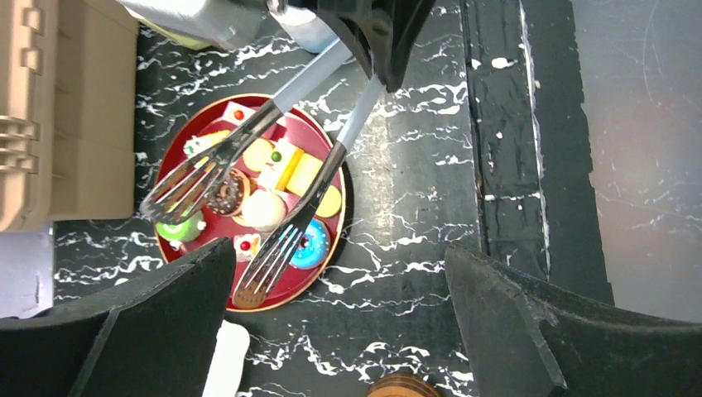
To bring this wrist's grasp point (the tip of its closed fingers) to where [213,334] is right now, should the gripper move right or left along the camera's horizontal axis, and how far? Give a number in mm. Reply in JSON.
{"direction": "left", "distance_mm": 43}

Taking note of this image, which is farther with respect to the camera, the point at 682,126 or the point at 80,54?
the point at 80,54

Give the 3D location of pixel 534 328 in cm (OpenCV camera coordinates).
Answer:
(4.2, 2.8, 7.8)

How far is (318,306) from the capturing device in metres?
0.481

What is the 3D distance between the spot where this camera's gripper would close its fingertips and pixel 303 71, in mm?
140

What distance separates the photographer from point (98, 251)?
0.595m

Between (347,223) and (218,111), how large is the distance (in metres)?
0.256

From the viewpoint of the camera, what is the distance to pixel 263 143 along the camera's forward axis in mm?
501

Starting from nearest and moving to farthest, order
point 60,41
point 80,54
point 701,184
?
point 701,184 < point 60,41 < point 80,54

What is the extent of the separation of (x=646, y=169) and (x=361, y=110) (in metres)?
0.364

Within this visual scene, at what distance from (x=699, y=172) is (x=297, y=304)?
487 millimetres

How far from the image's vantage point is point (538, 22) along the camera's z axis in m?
0.429

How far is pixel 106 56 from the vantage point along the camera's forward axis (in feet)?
1.738

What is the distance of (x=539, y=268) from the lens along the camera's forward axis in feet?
1.352

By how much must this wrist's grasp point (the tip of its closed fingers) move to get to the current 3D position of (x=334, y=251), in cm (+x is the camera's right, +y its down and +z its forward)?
(-1.0, 4.8, 33.1)

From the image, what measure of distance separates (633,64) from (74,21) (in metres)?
0.704

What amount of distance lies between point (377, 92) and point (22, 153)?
0.418 meters

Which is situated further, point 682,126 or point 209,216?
point 209,216

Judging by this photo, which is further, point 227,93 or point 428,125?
point 227,93

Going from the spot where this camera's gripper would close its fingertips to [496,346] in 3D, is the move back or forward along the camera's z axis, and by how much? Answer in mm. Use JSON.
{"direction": "back", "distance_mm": 52}

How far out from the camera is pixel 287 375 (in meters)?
0.486

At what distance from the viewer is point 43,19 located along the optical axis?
0.424 m

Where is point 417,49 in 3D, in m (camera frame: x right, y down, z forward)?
(0.096, -0.201, 0.468)

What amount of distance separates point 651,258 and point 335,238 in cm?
35.0

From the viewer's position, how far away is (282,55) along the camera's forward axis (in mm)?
522

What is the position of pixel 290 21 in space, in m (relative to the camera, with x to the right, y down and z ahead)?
(-0.065, -0.218, 0.431)

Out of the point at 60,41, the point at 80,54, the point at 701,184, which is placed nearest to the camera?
the point at 701,184
